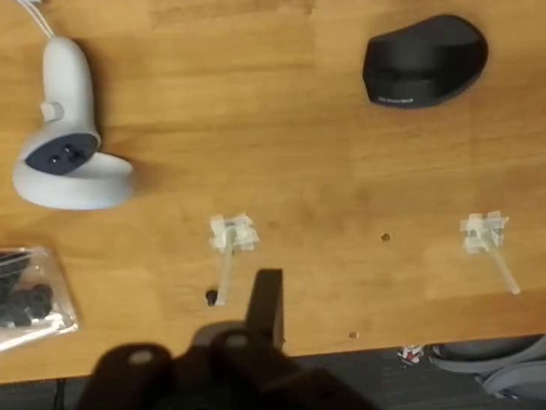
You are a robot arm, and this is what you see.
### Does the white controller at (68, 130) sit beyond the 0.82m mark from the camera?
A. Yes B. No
B

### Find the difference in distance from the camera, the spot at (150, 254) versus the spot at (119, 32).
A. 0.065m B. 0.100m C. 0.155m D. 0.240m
B

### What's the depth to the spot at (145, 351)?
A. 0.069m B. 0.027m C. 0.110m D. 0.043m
C

